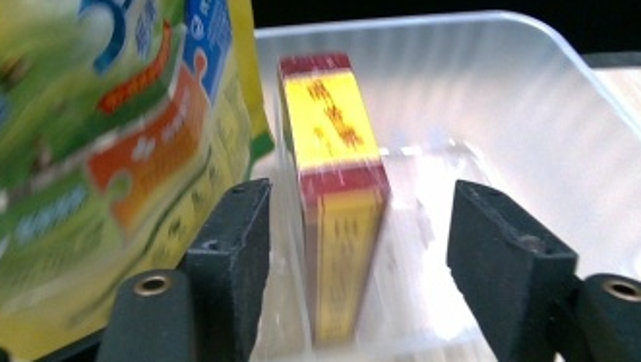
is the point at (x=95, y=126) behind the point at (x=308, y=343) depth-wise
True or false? False.
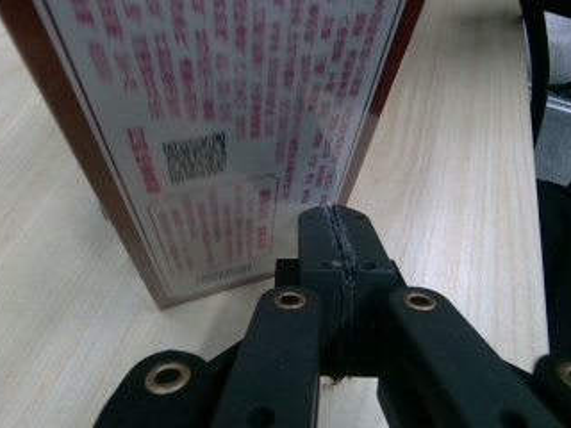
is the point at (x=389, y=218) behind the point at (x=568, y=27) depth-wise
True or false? False.
